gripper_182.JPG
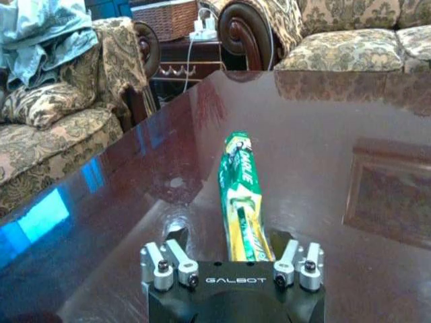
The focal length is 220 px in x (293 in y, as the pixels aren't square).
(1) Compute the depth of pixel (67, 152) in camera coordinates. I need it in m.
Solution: 0.733 metres
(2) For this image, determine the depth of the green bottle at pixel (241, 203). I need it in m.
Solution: 0.228 metres
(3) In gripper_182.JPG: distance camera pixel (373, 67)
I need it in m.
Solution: 0.895 metres
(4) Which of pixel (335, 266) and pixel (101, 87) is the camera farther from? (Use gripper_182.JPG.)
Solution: pixel (101, 87)
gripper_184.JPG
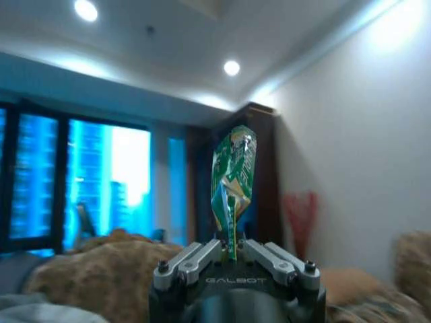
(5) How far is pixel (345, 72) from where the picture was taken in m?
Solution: 2.067 metres
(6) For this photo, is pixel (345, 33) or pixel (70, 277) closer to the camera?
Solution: pixel (70, 277)
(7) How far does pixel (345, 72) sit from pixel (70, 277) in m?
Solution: 2.499 metres
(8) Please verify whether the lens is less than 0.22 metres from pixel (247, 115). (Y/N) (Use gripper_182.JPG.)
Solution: N
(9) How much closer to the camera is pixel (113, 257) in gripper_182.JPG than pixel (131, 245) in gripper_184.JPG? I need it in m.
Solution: 1.228 metres
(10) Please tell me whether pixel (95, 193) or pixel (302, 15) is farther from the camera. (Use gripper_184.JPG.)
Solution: pixel (95, 193)
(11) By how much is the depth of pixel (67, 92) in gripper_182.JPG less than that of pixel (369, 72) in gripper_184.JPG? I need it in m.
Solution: 1.031 metres
